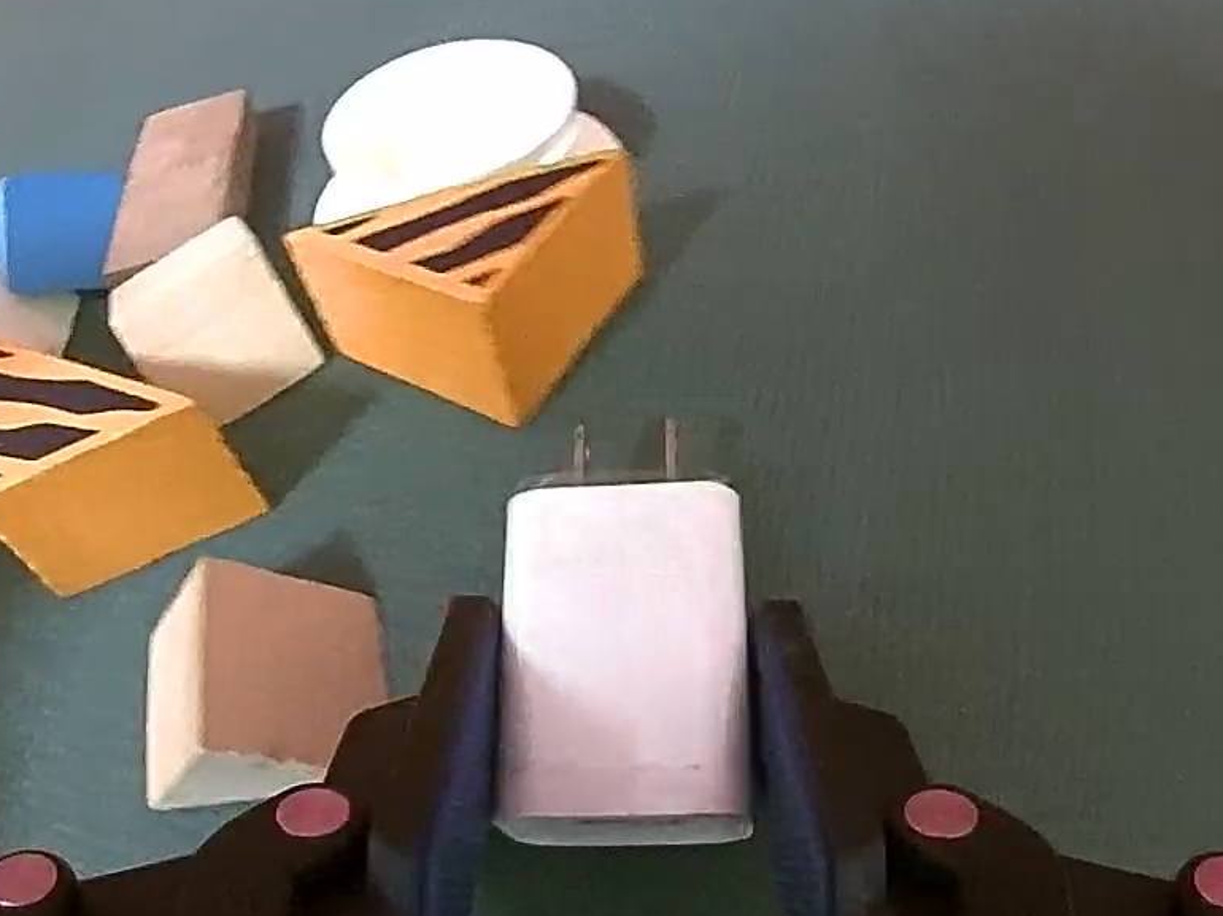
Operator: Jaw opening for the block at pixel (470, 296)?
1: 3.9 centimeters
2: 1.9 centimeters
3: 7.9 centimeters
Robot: 1
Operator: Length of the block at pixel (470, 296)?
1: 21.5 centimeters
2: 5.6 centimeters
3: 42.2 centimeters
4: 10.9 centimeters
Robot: 2
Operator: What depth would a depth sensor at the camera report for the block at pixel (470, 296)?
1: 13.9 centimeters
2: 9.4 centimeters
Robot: 1
